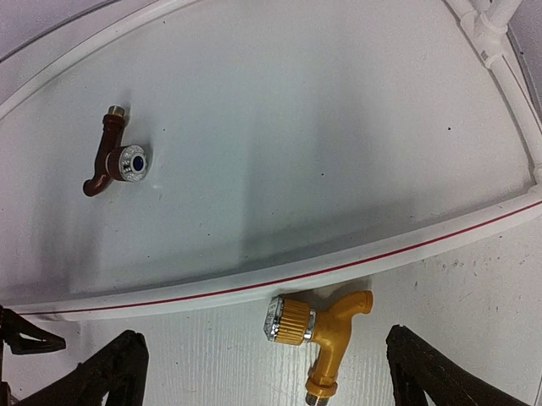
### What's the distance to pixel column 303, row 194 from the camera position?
Approximately 26.3 centimetres

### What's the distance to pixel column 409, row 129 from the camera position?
Approximately 25.3 centimetres

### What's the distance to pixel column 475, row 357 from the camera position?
Approximately 20.1 centimetres

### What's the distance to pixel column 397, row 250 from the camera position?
Approximately 23.7 centimetres

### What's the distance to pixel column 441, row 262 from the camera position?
Approximately 22.6 centimetres

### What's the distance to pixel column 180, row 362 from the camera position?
Approximately 25.6 centimetres

